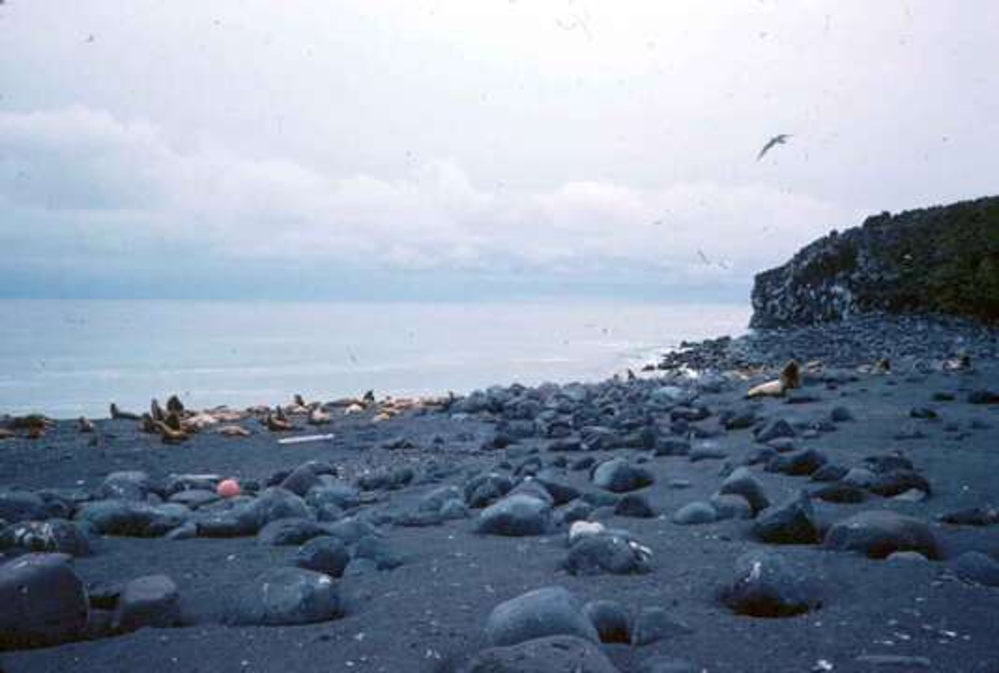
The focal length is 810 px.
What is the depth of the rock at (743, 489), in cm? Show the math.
Edges: (729, 474), (761, 511)
True size: about 20.9 cm
Apparent size = sqrt((761 - 729)^2 + (511 - 474)^2) = 49 px
Depth = focal length * true size / apparent size = 810 * 20.9 / 49 = 345.5 cm
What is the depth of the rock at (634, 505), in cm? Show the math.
Edges: (613, 506), (654, 509)
True size: about 17.7 cm
Apparent size = sqrt((654 - 613)^2 + (509 - 506)^2) = 41 px
Depth = focal length * true size / apparent size = 810 * 17.7 / 41 = 349.7 cm
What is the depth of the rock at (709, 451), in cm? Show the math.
Edges: (688, 454), (725, 450)
True size: about 23.1 cm
Apparent size = sqrt((725 - 688)^2 + (454 - 450)^2) = 37 px
Depth = focal length * true size / apparent size = 810 * 23.1 / 37 = 505.7 cm
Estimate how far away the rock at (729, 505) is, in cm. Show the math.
Edges: (712, 507), (751, 507)
True size: about 15.6 cm
Apparent size = 751 - 712 = 39 px
Depth = focal length * true size / apparent size = 810 * 15.6 / 39 = 324.0 cm
